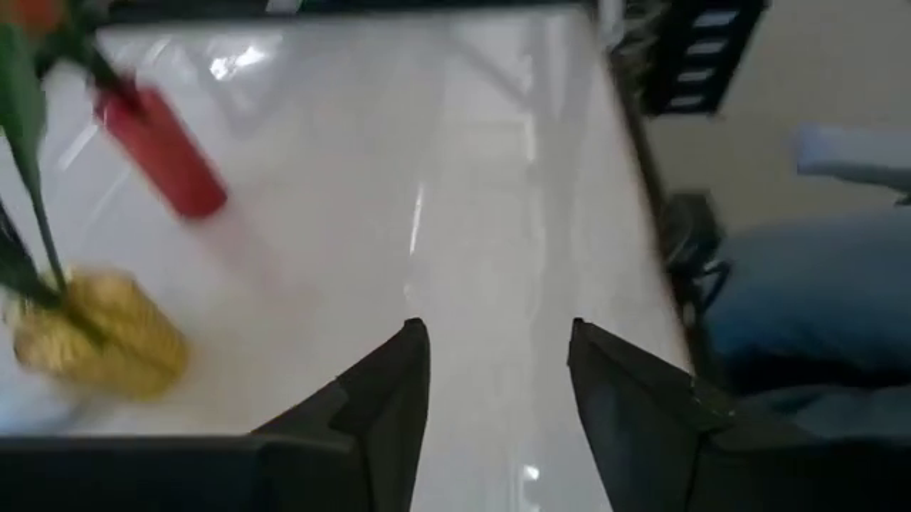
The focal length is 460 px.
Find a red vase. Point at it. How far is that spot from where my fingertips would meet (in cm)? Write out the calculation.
Where the fingertips would meet: pixel (502, 341), depth ≈ 11.0 cm
Red vase: pixel (140, 121), depth ≈ 37.6 cm
Ahead = object depth - fingertip depth = 37.6 - 11.0 = 26.6 cm
Right of the fingertips ≈ -27.3 cm
Down from the fingertips ≈ -13.4 cm
Total distance = √(ahead² + right² + down²) = √(26.6² + (-27.3)² + (-13.4)²) = 40.4 cm
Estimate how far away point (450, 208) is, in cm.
41.9
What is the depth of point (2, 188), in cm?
47.5
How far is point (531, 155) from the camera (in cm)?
45.1
